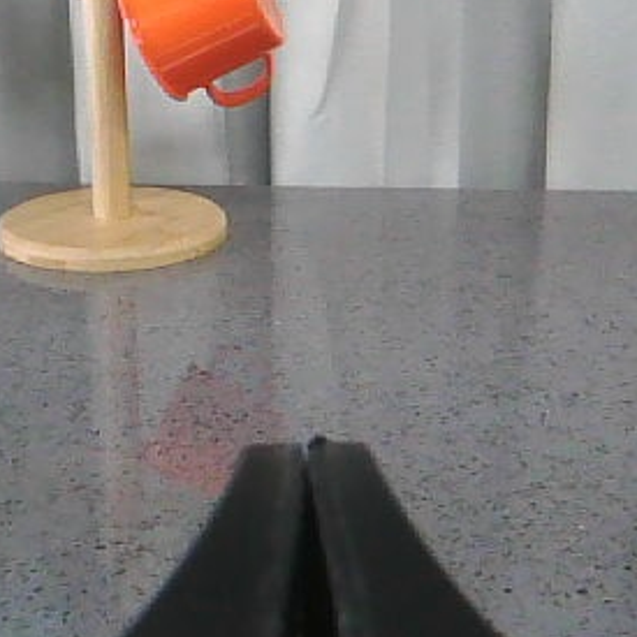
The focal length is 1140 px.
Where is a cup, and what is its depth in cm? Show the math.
Position in the image: (202, 12)
Edge pixels: (143, 57), (273, 2)
Size in pixels = sqrt((273 - 143)^2 + (57 - 2)^2) = 141 px
Actual size ≈ 7.8 cm
Distance from the camera = focal length * actual size / size in pixels = 1140 * 7.8 / 141 = 63.1 cm
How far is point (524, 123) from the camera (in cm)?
77.7
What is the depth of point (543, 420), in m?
0.445
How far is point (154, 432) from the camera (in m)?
0.435
